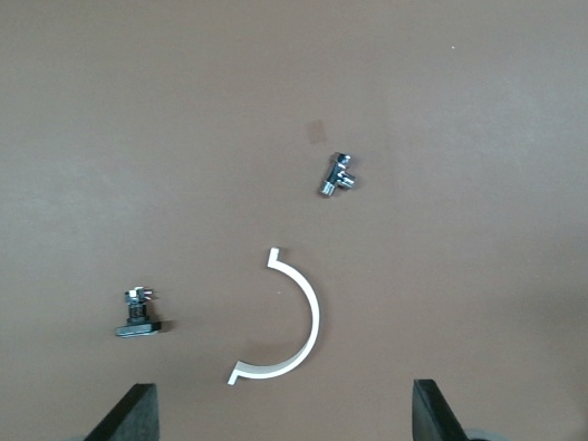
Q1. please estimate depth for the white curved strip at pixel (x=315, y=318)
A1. 58.1 centimetres

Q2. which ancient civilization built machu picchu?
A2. the inca

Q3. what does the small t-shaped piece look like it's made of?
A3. shiny metal

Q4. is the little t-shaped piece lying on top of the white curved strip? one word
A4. no

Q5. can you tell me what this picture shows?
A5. a plain brownish surface seen from above with a white curved strip, a shiny t-shaped fitting and a small dark-based fitting on it, plus two dark gripper fingers at the bottom edge.

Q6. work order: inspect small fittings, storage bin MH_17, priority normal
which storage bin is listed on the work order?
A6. the storage bin listed is MH_17.

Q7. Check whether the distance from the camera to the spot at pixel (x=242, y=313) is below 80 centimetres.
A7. Yes

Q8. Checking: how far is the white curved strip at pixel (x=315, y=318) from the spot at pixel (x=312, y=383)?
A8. 9.5 centimetres

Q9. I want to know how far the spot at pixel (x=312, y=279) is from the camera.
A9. 59.1 centimetres

